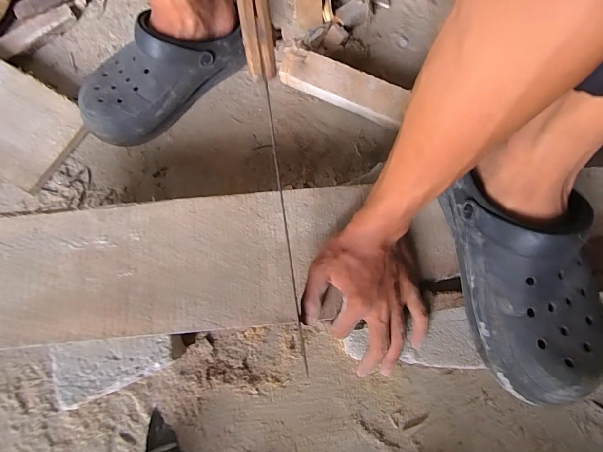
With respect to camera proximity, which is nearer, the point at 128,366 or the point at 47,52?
the point at 128,366

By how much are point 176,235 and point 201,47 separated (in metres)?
0.258

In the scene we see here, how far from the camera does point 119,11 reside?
571mm

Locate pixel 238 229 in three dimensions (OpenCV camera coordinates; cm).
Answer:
(-6.9, 0.3, 38.0)

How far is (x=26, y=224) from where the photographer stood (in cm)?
37.5

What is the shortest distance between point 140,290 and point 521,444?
475 millimetres

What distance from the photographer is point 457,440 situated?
1.338 ft

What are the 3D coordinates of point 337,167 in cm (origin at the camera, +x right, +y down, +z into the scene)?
(5.2, -8.4, 49.3)

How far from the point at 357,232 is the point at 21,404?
0.442m

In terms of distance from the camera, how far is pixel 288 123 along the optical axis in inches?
20.32

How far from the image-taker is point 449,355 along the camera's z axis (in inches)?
14.46

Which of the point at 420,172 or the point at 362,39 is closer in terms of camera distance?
the point at 420,172

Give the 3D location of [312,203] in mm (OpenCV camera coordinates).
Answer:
(13, -26, 390)

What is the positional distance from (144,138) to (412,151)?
0.401 metres

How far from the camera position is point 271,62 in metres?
0.232

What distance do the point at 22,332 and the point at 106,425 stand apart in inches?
5.90

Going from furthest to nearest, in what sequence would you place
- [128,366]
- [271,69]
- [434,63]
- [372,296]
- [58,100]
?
[58,100] → [128,366] → [372,296] → [271,69] → [434,63]

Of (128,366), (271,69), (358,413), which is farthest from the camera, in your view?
(358,413)

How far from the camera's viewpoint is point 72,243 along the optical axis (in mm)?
373

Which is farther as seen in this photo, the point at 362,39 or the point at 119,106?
the point at 362,39

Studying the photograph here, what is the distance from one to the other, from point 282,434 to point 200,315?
0.181 meters

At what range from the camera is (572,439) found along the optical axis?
409mm

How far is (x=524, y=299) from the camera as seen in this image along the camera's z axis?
11.52 inches
